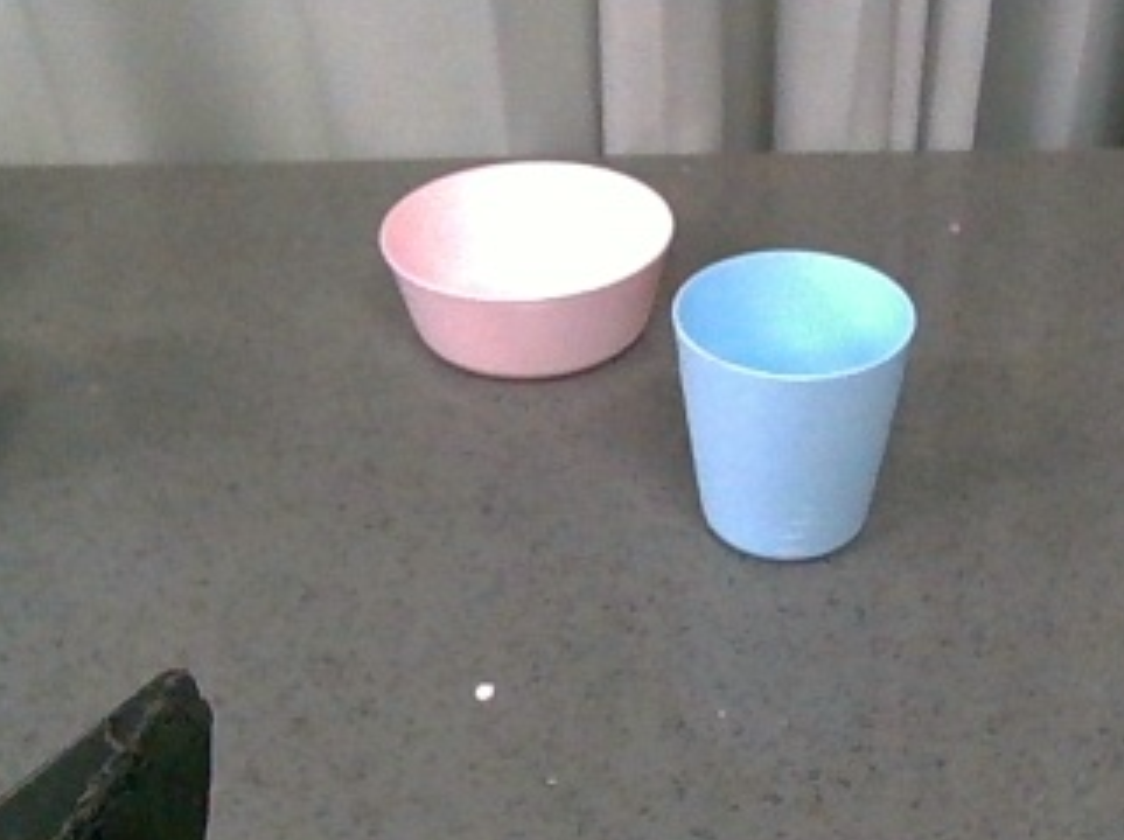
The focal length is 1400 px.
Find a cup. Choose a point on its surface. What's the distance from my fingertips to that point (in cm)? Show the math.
Where the fingertips would meet: at (775, 703), depth ≈ 10.0 cm
Cup: at (793, 337), depth ≈ 48.5 cm
Ahead = object depth − fingertip depth = 48.5 − 10.0 = 38.5 cm
Right of the fingertips ≈ 3.6 cm
Down from the fingertips ≈ -4.1 cm
Total distance = √(ahead² + right² + down²) = √(38.5² + 3.6² + (-4.1)²) = 38.9 cm
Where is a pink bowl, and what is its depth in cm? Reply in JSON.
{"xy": [530, 260], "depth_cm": 63.0}
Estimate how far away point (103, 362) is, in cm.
57.9
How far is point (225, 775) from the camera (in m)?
0.394
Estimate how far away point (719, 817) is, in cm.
38.1
